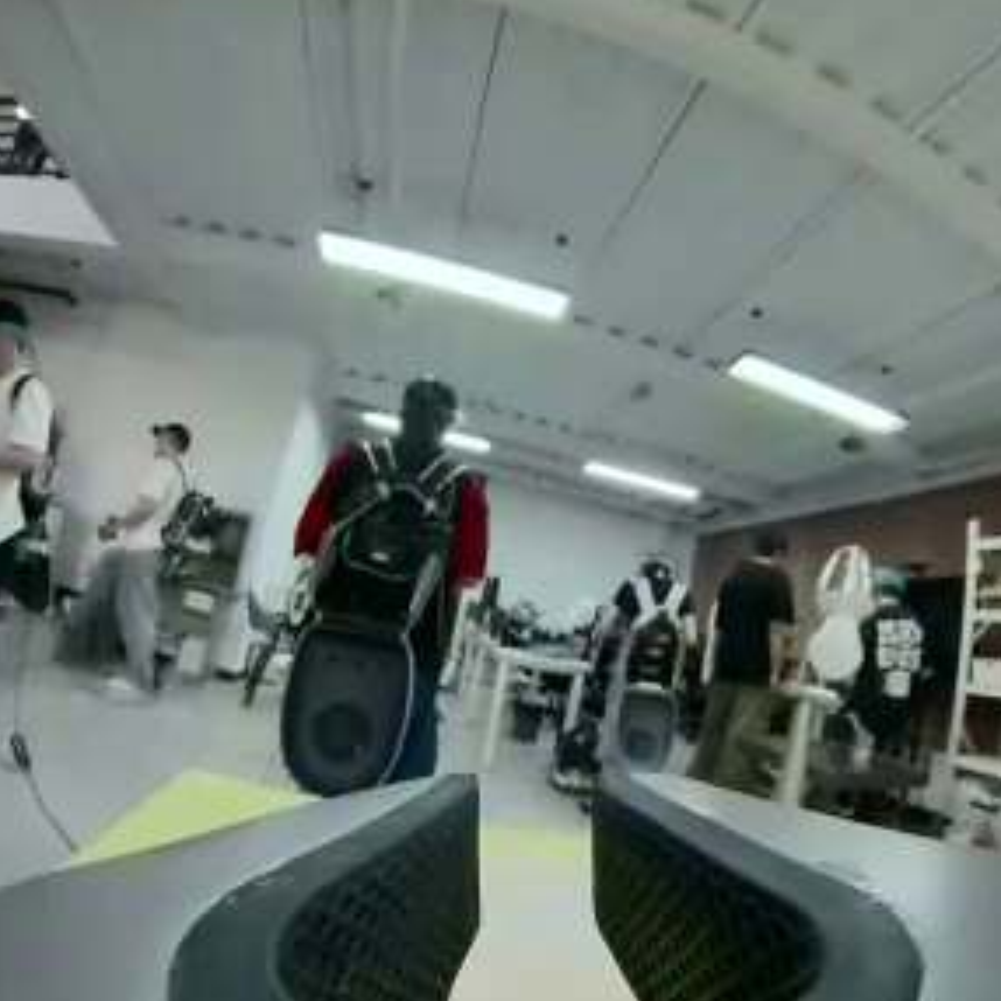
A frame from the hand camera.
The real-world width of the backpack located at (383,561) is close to 1.0 feet.
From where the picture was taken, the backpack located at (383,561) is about 4.7 feet away.
